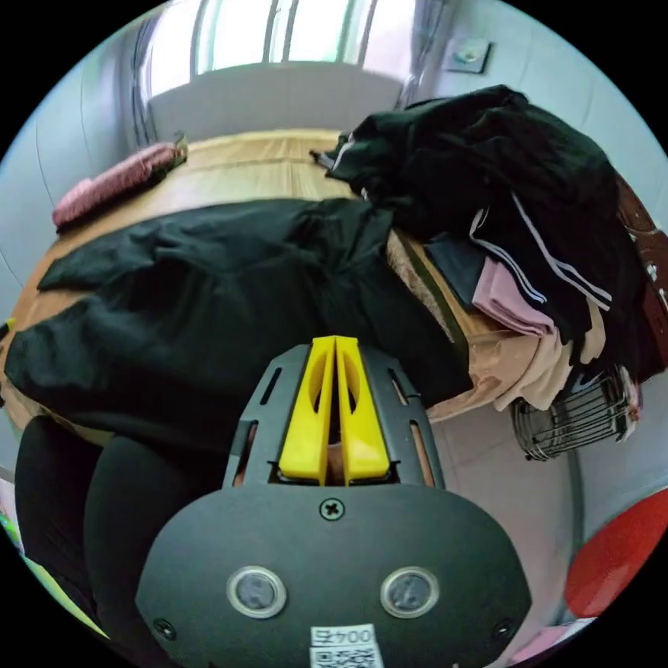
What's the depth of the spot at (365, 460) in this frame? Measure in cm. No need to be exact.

6 cm.

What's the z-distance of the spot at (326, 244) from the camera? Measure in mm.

325 mm.

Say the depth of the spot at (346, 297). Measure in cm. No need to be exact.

28 cm.

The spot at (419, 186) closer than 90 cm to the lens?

Yep.

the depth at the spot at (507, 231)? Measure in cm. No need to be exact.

33 cm.

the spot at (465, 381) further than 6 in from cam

Yep.

